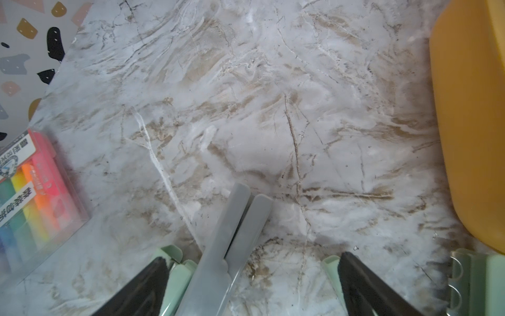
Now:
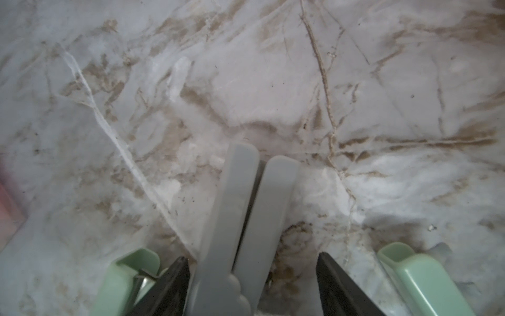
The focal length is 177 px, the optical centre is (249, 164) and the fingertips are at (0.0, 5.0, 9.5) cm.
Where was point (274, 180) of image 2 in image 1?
[259, 207]
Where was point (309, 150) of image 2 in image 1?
[284, 191]
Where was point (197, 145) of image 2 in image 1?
[214, 180]
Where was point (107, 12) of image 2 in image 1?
[167, 92]
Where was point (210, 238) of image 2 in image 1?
[213, 240]
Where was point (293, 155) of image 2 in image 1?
[274, 193]
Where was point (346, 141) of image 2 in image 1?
[307, 188]
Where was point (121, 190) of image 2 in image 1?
[160, 205]
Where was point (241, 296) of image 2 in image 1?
[227, 274]
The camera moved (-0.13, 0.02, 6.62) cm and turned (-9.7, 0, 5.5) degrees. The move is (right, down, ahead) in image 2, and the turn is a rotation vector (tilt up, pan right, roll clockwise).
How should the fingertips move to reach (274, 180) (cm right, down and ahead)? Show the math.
In image 1: (259, 207)
Lens distortion: small
With the camera's turn undone = (259, 207) rotated by (9.7, 0, -5.5) degrees = (261, 175)
Disparity in x = 261 - 274 = -13 px
Pixels from centre = 261 - 249 = 12 px
Depth = (focal length · move right - pixels from centre · move ahead) / disparity = (177 · (-0.13) - 12 · 6.62) / (-13) = (-23.01 - 79.44) / (-13) = -102.45 / (-13) = 7.9 cm
Right of the camera = (x - centre x) · depth / focal length = (274 - 249) · 7.9 / 177 = 1.1 cm
Down from the camera = (y - centre y) · depth / focal length = (180 - 164) · 7.9 / 177 = 0.7 cm
Offset = (right, down, depth) - fingertips = (1.1, 0.7, 7.9) - (0.0, 5.0, 9.5) = (1.1, -4.3, -1.6) cm
Between the fingers? no
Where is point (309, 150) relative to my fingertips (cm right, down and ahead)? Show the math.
In image 1: (284, 191)
Lens distortion: small
With the camera's turn undone = (284, 191) rotated by (9.7, 0, -5.5) degrees = (285, 157)
Disparity in x = 285 - 309 = -24 px
Pixels from centre = 285 - 249 = 36 px
Depth = (focal length · move right - pixels from centre · move ahead) / disparity = (177 · (-0.13) - 36 · 6.62) / (-24) = (-23.01 - 238.32) / (-24) = -261.33 / (-24) = 10.9 cm
Right of the camera = (x - centre x) · depth / focal length = (309 - 249) · 10.9 / 177 = 3.7 cm
Down from the camera = (y - centre y) · depth / focal length = (150 - 164) · 10.9 / 177 = -0.9 cm
Offset = (right, down, depth) - fingertips = (3.7, -0.9, 10.9) - (0.0, 5.0, 9.5) = (3.7, -5.9, 1.4) cm
Between the fingers? no
